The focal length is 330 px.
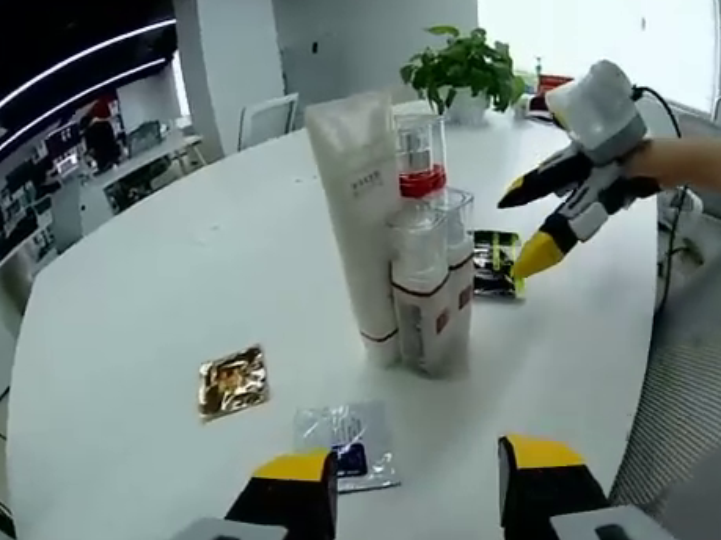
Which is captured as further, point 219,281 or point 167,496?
point 219,281

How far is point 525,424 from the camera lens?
0.180 m

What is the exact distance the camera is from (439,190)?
205 mm

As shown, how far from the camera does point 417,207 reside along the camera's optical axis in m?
0.199

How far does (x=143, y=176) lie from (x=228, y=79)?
1195 millimetres

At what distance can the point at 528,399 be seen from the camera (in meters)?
0.194

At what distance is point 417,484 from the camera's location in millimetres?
165

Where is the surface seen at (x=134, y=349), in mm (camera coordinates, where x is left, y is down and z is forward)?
(260, 82, 304)

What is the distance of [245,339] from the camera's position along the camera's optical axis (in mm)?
292

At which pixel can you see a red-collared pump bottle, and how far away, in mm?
(420, 165), 200 mm

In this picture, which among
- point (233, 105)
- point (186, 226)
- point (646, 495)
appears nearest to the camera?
point (646, 495)

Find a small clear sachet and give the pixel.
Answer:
(346,443)

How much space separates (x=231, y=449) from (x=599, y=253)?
0.414 metres

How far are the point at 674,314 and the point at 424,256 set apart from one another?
255 millimetres

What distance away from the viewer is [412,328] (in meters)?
0.204

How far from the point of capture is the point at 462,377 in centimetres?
22.2

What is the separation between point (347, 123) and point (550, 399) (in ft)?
0.709

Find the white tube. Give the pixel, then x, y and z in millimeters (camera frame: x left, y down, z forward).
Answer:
(360,220), at (0, -26, 174)

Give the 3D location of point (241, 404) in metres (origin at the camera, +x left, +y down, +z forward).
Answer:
(0.096, 0.102, 0.232)

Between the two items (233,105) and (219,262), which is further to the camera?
(233,105)
